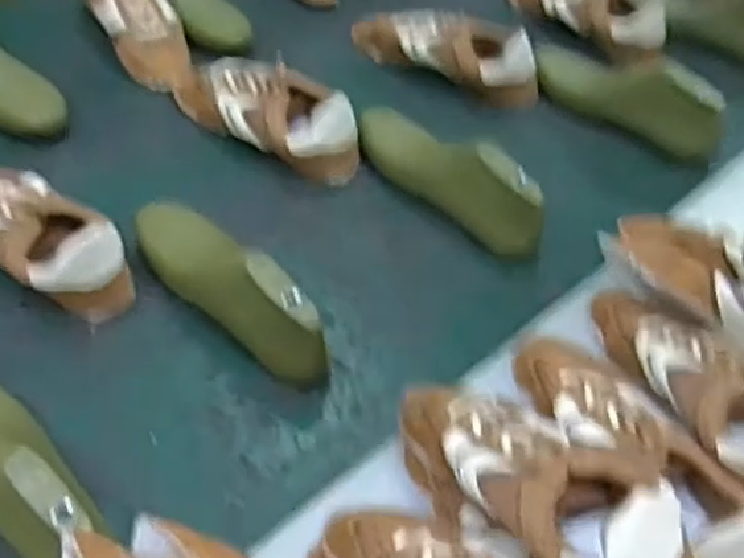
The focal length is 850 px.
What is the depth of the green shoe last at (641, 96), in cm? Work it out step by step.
Opposite edges: (536, 47), (724, 132)
Real span: about 24.2 cm
Apparent span = sqrt((724 - 536)^2 + (132 - 47)^2) = 206 px
Distance = focal length * real span / apparent span = 850 * 24.2 / 206 = 99.9 cm
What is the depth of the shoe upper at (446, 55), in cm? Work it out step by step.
Opposite edges: (350, 30), (537, 75)
Real span: about 24.2 cm
Apparent span = sqrt((537 - 350)^2 + (75 - 30)^2) = 192 px
Distance = focal length * real span / apparent span = 850 * 24.2 / 192 = 107.1 cm
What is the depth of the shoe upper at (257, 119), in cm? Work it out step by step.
Opposite edges: (183, 75), (361, 162)
Real span: about 22.4 cm
Apparent span = sqrt((361 - 183)^2 + (162 - 75)^2) = 198 px
Distance = focal length * real span / apparent span = 850 * 22.4 / 198 = 96.2 cm
